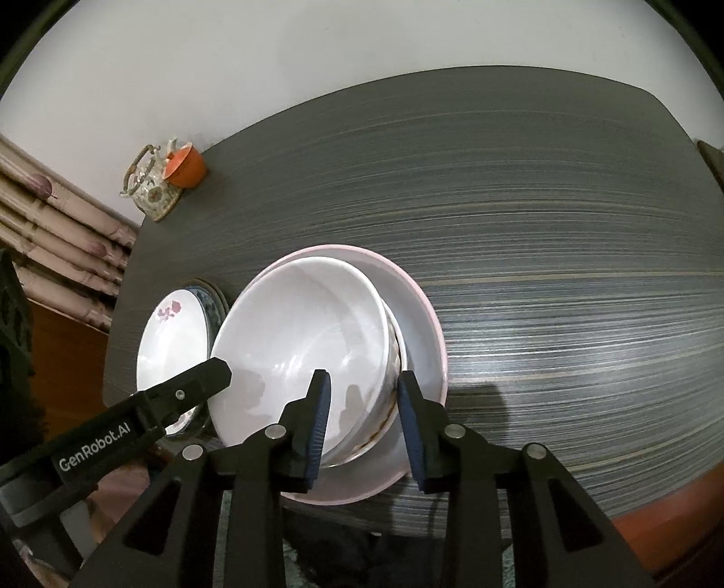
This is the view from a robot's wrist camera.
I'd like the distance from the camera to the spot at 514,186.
It's roughly 8 inches from the lens.
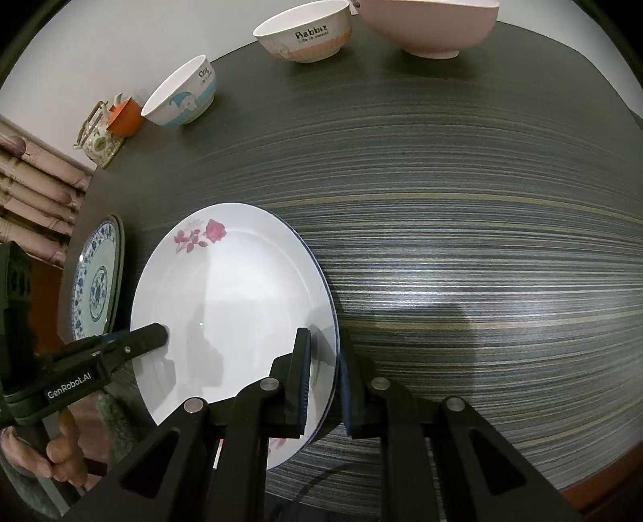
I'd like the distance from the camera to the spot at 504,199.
It's roughly 5 inches from the lens.
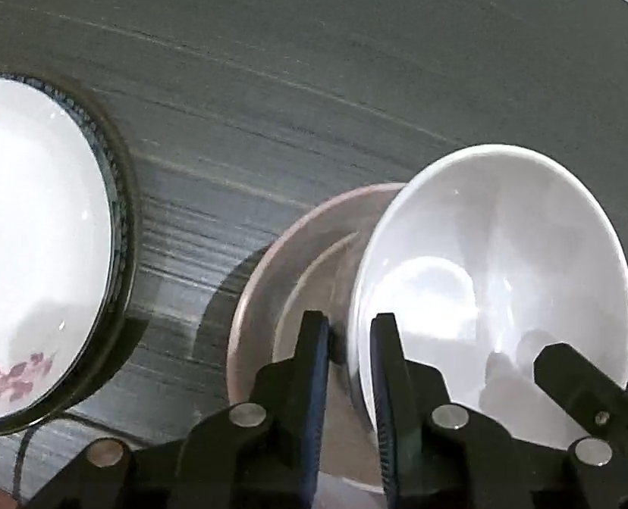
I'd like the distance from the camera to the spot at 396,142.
It's roughly 11 inches from the lens.
